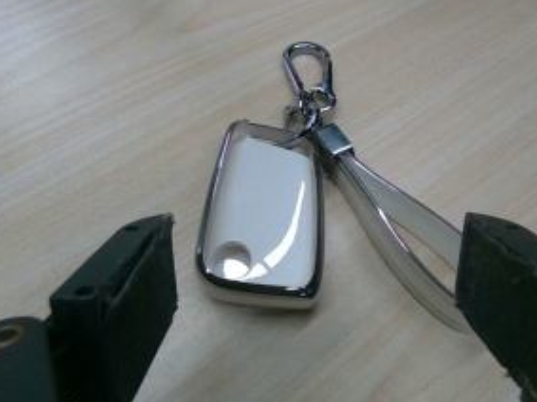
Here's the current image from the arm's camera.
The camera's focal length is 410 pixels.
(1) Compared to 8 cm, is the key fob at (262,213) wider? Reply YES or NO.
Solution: NO
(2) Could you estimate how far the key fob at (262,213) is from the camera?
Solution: 14.0 cm
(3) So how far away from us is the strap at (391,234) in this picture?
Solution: 13.7 cm
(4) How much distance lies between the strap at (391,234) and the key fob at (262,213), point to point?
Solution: 4.4 cm
